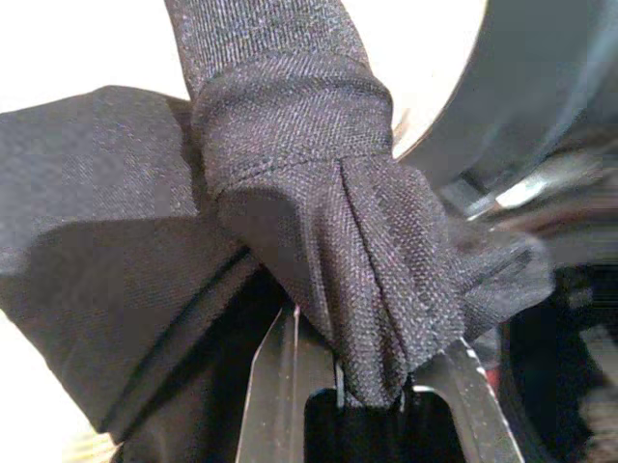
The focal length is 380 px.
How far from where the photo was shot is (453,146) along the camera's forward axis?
0.222m

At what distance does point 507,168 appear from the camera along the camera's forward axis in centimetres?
22.4

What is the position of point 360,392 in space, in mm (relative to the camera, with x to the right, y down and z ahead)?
(10, 30, 72)

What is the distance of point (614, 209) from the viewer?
22.2cm

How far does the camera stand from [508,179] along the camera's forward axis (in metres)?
0.234

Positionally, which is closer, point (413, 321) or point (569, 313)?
point (413, 321)

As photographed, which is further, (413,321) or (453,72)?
(453,72)

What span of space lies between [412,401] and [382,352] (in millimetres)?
10

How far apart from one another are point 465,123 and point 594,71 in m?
0.059

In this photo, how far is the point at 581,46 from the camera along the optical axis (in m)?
0.165

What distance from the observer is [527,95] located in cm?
18.6

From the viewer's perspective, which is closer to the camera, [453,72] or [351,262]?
[351,262]

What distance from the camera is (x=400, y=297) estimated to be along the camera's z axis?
0.073 metres

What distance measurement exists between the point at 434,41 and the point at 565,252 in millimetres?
172

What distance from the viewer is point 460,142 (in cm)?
21.8

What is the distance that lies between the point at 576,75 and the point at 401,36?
83 millimetres

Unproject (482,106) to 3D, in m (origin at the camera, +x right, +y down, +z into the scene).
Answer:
(0.092, -0.068, 0.197)

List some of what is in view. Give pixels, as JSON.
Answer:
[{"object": "black cloth", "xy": [319, 194]}]
